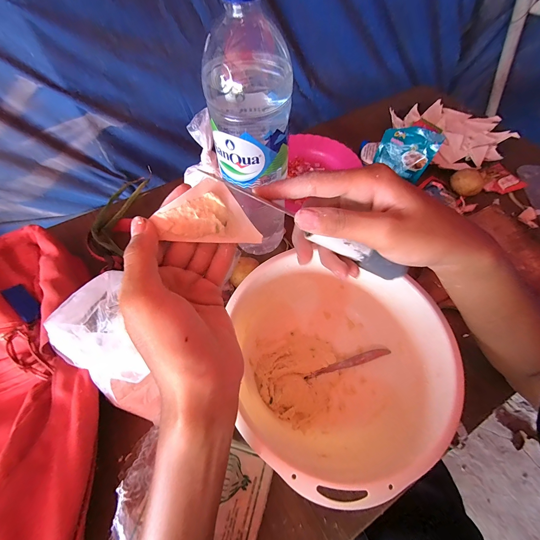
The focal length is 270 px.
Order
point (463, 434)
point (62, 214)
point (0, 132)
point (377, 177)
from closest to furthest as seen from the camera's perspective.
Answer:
point (377, 177)
point (463, 434)
point (0, 132)
point (62, 214)

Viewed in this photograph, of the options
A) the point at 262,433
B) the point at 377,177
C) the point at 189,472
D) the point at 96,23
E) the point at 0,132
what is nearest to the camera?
the point at 189,472

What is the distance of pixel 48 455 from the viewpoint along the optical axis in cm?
26.3

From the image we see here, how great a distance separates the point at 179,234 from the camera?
186 millimetres

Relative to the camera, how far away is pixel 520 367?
284 millimetres

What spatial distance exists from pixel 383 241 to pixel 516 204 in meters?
0.518

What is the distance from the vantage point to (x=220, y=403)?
0.529 feet

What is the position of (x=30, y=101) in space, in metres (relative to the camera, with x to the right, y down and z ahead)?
(-0.457, -0.321, 0.510)

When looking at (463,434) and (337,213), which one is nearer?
(337,213)

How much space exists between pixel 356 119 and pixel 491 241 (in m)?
0.587

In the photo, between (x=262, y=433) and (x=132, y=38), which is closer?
(x=262, y=433)

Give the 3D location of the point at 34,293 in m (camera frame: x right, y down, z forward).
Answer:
(-0.317, 0.031, 0.360)

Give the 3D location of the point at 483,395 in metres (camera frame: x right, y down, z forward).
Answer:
(0.277, 0.163, 0.347)

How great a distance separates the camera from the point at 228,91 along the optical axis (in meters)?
0.239

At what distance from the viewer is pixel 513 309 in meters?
0.238

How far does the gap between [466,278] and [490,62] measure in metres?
1.278

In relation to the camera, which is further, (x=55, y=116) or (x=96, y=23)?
(x=55, y=116)

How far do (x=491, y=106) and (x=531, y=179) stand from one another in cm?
86.5

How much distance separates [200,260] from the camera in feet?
0.656

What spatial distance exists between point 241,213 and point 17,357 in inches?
13.12

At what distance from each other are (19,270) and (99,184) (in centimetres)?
37.5

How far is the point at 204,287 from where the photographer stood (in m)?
0.202

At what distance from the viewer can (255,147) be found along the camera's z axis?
0.270m
